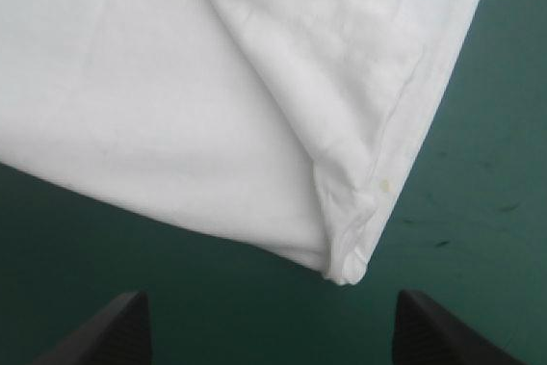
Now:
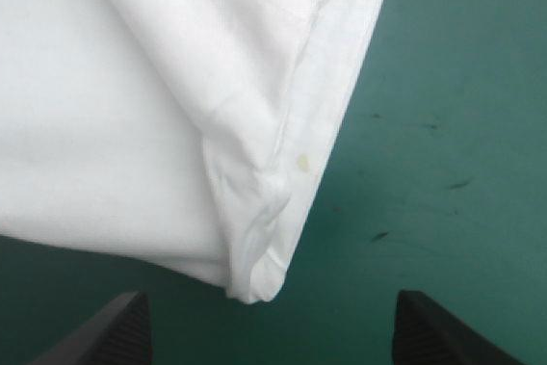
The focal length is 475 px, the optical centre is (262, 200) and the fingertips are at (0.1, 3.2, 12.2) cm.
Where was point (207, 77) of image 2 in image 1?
[323, 126]
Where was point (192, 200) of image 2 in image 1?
[305, 207]
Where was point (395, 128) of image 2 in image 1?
[457, 164]
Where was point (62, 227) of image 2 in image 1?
[211, 221]
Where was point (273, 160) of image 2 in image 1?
[367, 183]
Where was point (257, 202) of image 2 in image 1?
[353, 212]
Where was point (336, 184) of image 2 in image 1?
[409, 203]
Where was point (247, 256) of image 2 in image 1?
[342, 250]
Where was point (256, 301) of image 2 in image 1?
[345, 284]
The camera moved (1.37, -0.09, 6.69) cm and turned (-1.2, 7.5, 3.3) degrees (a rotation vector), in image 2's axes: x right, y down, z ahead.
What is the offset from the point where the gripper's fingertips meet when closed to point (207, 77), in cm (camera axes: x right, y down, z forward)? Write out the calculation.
Same point in image 1: (323, 126)
Lens distortion: small
With the camera's turn undone = (323, 126) rotated by (1.2, -7.5, -3.3) degrees = (256, 115)
Shift in x = 256 − 207 = 49 px
Pixels from centre = 256 − 262 = -6 px
Depth = (focal length × move right − pixels from centre × move ahead) ÷ shift = (475 × 1.37 − (-6) × 6.69) ÷ 49 = (650.75 − (-40.14)) ÷ 49 = 690.89 ÷ 49 = 14.1 cm
Right of the camera = (x − centre x) × depth ÷ focal length = (207 − 262) × 14.1 ÷ 475 = -1.6 cm
Down from the camera = (y − centre y) × depth ÷ focal length = (77 − 200) × 14.1 ÷ 475 = -3.7 cm
From the fingertips = (right, down, depth) − fingertips = (-1.6, -3.7, 14.1) − (0.1, 3.2, 12.2) = (-1.7, -6.9, 1.9) cm
Between the fingers? no
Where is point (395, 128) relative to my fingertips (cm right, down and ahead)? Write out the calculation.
Same point in image 1: (457, 164)
Lens distortion: small
With the camera's turn undone = (457, 164) rotated by (1.2, -7.5, -3.3) degrees = (385, 147)
Shift in y = 147 − 128 = 19 px
Pixels from centre = 147 − 200 = -53 px
Depth = (focal length × move down − pixels from centre × move ahead) ÷ shift = (475 × (-0.09) − (-53) × 6.69) ÷ 19 = (-42.75 − (-354.57)) ÷ 19 = 311.82 ÷ 19 = 16.4 cm
Right of the camera = (x − centre x) × depth ÷ focal length = (395 − 262) × 16.4 ÷ 475 = 4.6 cm
Down from the camera = (y − centre y) × depth ÷ focal length = (128 − 200) × 16.4 ÷ 475 = -2.5 cm
From the fingertips = (right, down, depth) − fingertips = (4.6, -2.5, 16.4) − (0.1, 3.2, 12.2) = (4.5, -5.7, 4.2) cm
Between the fingers? no
